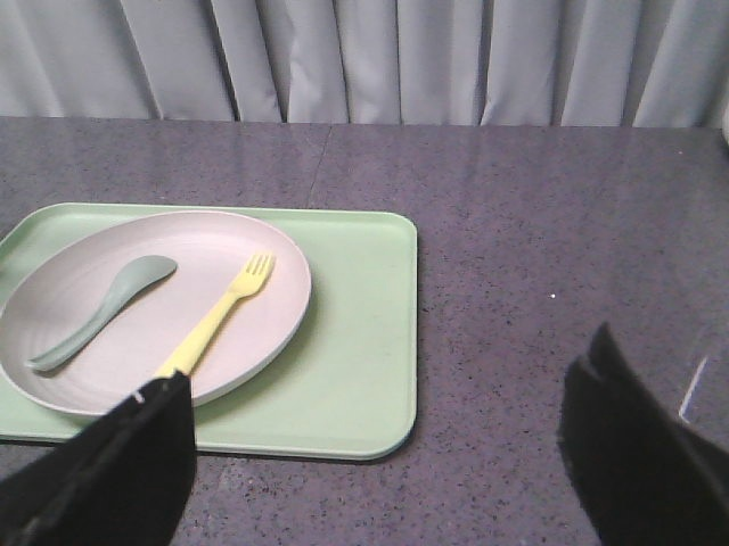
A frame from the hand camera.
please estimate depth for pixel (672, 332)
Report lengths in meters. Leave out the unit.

0.425

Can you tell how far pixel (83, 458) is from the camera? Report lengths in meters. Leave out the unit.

0.082

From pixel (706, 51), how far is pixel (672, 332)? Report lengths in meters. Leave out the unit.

0.409

